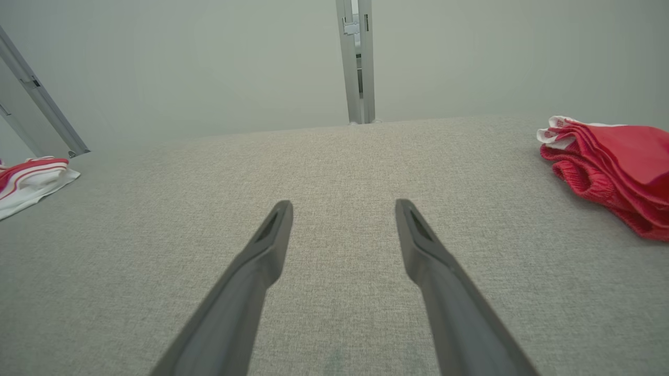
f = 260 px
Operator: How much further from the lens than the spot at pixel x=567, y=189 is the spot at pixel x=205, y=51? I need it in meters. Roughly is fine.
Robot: 0.44 meters
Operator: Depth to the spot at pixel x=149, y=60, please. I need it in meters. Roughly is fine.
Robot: 0.71 meters
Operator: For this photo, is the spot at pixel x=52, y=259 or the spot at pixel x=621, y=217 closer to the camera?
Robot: the spot at pixel x=621, y=217
